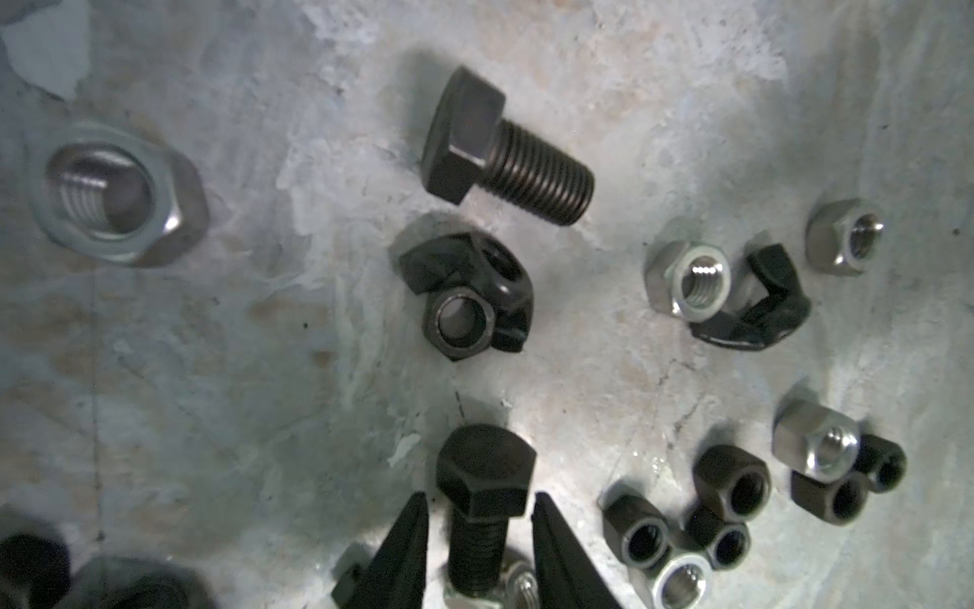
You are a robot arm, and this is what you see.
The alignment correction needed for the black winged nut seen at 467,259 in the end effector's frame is 0.2 cm to the left and 6.1 cm up.
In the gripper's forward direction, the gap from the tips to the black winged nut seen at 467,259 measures 1.7 cm.
